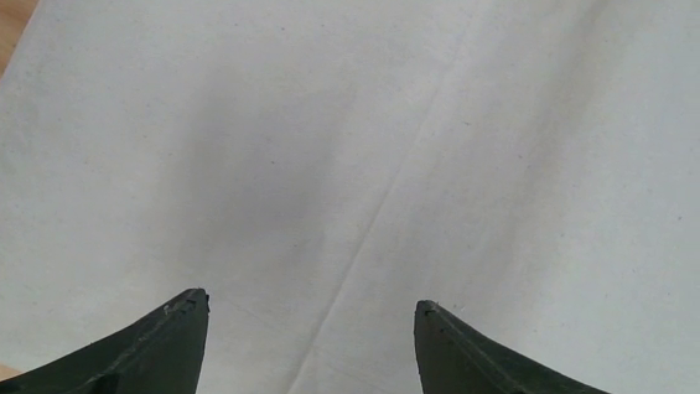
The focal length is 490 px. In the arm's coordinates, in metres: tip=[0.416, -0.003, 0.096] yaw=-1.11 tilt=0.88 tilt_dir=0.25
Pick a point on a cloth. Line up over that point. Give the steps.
Cloth: at (323, 135)
Where the gripper would land: (269, 282)
Error right in the picture ≈ 0.023 m
Error up in the picture ≈ 0.069 m
Picture right, in the arm's axes = (cos(yaw), sin(yaw)) = (cos(-1.11), sin(-1.11)) = (0.445, -0.896)
Picture up, in the arm's axes = (-sin(yaw), cos(yaw)) = (0.896, 0.445)
Move = error right * picture right + error up * picture up = 0.023 * (0.445, -0.896) + 0.069 * (0.896, 0.445) = (0.072, 0.010) m
Target = tip + move = (0.416, -0.003) + (0.072, 0.010) = (0.488, 0.007) m
Distance to move = sqrt(0.072^2 + 0.010^2) = 0.073 m
Lined up to begin with (within 0.02 m)? 0.073 >= 0.02, so no
